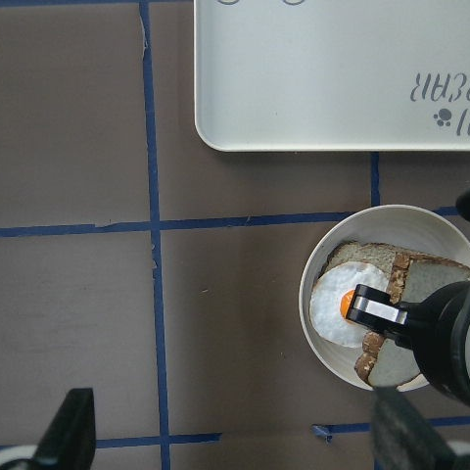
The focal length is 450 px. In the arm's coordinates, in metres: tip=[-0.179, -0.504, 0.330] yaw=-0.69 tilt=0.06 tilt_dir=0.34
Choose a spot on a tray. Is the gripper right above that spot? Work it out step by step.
Tray: at (318, 78)
Spot straight below the gripper: (196, 271)
Gap right in the image ≈ 0.133 m
Gap up in the image ≈ 0.205 m
Image right, in the arm's axes = (cos(yaw), sin(yaw)) = (cos(-0.69), sin(-0.69)) = (0.771, -0.637)
Image up, in the arm's axes = (-sin(yaw), cos(yaw)) = (0.637, 0.771)
Move = gap right × image right + gap up × image up = 0.133 × (0.771, -0.637) + 0.205 × (0.637, 0.771) = (0.233, 0.073) m
Target = tip + move = (-0.179, -0.504) + (0.233, 0.073) = (0.054, -0.431) m
Distance to move = √(0.233² + 0.073²) = 0.244 m
Lined up (within 0.02 m)? 0.244 ≥ 0.02, so no
